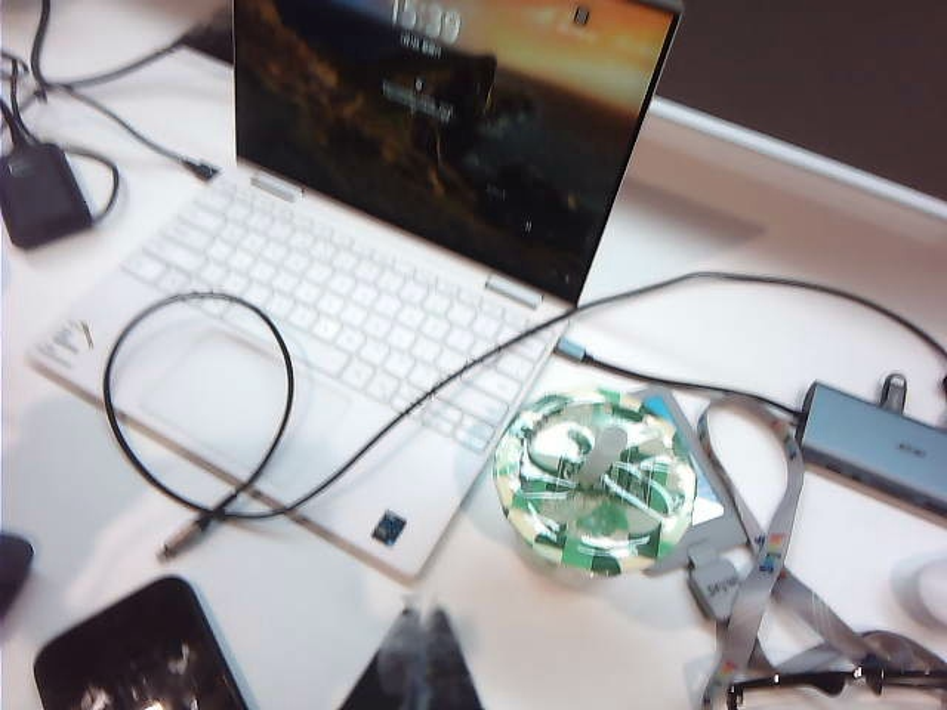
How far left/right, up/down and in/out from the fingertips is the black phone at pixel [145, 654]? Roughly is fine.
163 mm to the left, 225 mm down, 145 mm forward

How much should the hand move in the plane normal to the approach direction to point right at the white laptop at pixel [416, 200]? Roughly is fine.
46 mm to the left, 77 mm down

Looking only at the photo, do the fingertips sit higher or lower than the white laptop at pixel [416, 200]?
Lower

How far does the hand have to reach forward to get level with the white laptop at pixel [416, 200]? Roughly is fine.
Around 404 mm

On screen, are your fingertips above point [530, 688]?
Yes

